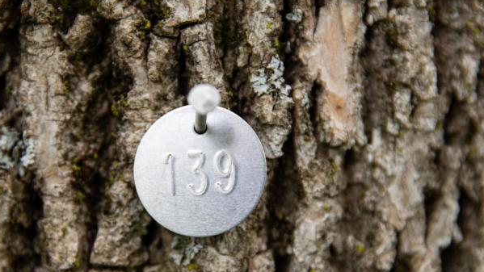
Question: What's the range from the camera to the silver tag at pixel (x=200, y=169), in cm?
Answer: That's 17.0 cm.

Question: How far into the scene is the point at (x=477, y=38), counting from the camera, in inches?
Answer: Roughly 7.7 in.

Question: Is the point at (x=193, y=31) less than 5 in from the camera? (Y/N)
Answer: N

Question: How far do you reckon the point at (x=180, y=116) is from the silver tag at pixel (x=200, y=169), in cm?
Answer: About 1.4 cm.

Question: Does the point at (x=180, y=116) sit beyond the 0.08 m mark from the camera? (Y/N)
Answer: Y

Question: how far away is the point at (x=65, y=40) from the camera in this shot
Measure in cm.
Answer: About 17.6 cm from the camera.

